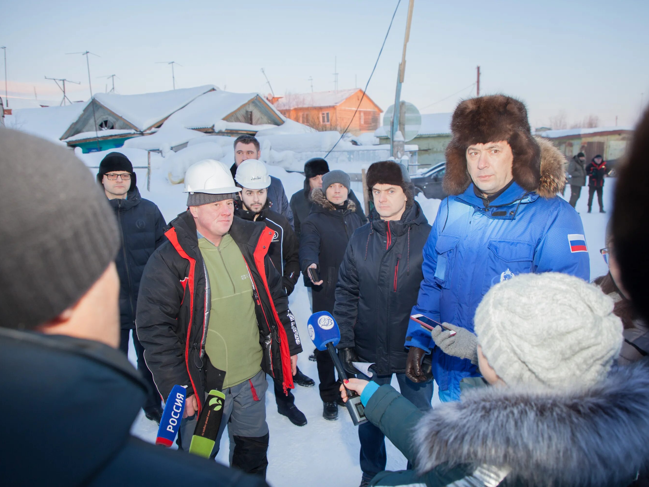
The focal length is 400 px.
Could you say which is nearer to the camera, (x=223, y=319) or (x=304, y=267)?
(x=223, y=319)

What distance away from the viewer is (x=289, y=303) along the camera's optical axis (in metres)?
6.39

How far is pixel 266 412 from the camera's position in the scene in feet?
11.4

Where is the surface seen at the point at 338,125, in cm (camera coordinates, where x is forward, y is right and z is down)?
(5120, 176, -1495)

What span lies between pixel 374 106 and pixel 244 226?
63.1 meters

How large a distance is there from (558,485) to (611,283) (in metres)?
1.30

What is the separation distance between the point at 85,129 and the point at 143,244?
26993 millimetres

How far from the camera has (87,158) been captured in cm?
1753

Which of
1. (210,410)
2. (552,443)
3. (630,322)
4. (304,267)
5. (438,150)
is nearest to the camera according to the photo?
(552,443)

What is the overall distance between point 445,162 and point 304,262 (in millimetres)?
1774

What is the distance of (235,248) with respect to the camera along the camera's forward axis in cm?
264

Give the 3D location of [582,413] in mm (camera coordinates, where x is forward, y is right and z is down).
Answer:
(1007, 645, 424)

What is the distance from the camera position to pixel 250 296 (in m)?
2.63

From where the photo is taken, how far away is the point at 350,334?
9.77 ft

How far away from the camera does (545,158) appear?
2247mm

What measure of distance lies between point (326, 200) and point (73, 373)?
12.4 ft

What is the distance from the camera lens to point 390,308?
2811 mm

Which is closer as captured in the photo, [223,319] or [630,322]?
[630,322]

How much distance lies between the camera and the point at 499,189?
228 cm

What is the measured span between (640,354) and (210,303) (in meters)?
2.13

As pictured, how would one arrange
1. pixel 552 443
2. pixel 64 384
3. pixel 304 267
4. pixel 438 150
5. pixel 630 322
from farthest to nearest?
pixel 438 150
pixel 304 267
pixel 630 322
pixel 552 443
pixel 64 384

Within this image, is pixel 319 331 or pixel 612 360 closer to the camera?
pixel 612 360

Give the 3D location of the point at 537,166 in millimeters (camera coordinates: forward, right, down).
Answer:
(2209, 1168, -421)
